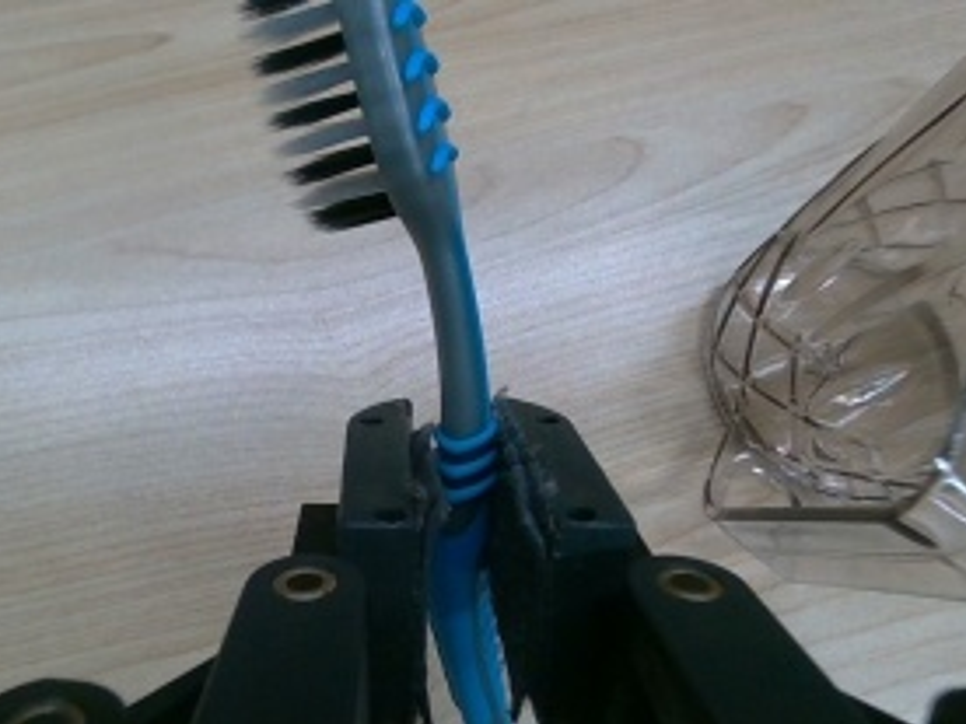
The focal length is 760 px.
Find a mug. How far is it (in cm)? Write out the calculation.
Location: (936, 351)
Edges: (911, 110), (911, 592)
Span in the image = 592 - 110 = 482 px
Physical span ≈ 8.2 cm
Depth = focal length * physical span / span in the image = 760 * 8.2 / 482 = 12.9 cm
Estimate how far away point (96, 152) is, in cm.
19.4
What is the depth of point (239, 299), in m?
0.19
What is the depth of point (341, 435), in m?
0.18
